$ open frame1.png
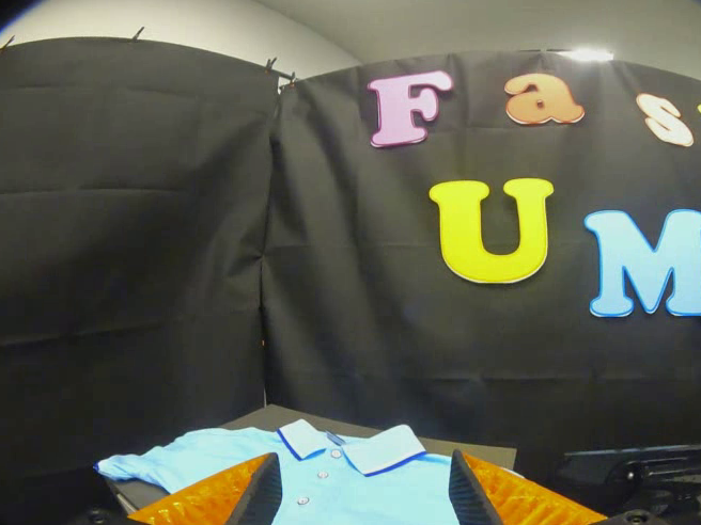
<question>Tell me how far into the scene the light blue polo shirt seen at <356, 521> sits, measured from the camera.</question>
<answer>Roughly 7.2 in.</answer>
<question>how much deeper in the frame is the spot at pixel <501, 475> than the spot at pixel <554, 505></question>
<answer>The spot at pixel <501, 475> sits 1.1 in further back.</answer>
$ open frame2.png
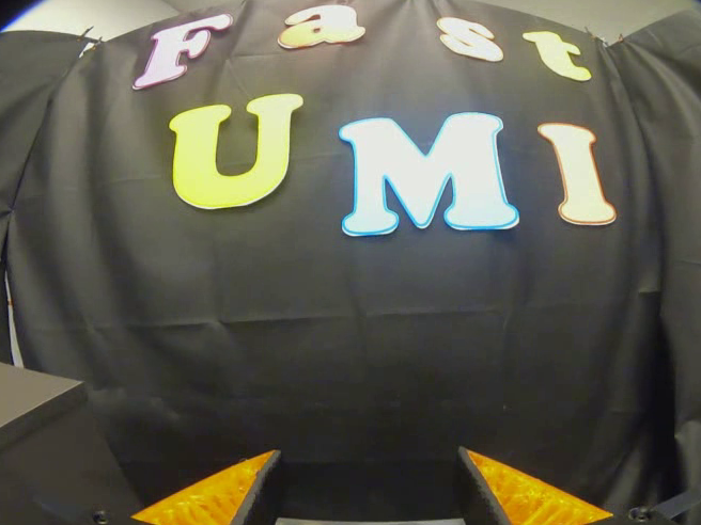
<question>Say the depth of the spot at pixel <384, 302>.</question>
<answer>Estimated at 26.3 in.</answer>
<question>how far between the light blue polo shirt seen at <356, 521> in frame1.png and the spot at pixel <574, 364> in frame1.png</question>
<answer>I'd say 29.5 in.</answer>
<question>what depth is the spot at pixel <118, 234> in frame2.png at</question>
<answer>The camera is 26.6 in from the spot at pixel <118, 234> in frame2.png.</answer>
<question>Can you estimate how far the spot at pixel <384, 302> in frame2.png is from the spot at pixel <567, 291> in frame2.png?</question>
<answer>15.4 in</answer>
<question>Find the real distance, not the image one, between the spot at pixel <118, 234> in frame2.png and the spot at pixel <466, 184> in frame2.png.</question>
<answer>About 30.0 in, straight-line.</answer>
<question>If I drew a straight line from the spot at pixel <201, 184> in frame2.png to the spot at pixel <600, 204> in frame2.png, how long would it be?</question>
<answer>Around 34.7 in, point to point.</answer>
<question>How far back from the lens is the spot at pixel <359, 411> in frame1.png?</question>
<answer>Estimated at 34.6 in.</answer>
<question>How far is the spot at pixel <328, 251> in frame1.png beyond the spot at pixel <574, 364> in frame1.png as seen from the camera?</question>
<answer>Close to 9.4 in.</answer>
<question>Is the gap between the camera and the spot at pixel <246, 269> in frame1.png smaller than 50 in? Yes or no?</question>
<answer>Yes</answer>
